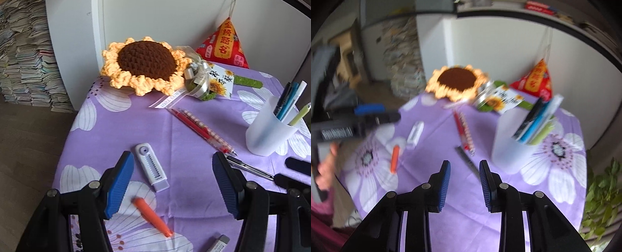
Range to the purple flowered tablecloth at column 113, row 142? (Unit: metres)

The purple flowered tablecloth at column 113, row 142 sits about 0.253 metres away.

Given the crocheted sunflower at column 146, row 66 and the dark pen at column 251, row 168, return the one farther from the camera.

The crocheted sunflower is the farther one.

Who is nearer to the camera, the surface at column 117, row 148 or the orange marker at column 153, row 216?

It looks like the orange marker at column 153, row 216 is nearer.

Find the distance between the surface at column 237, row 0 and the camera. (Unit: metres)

It's about 0.391 metres away.

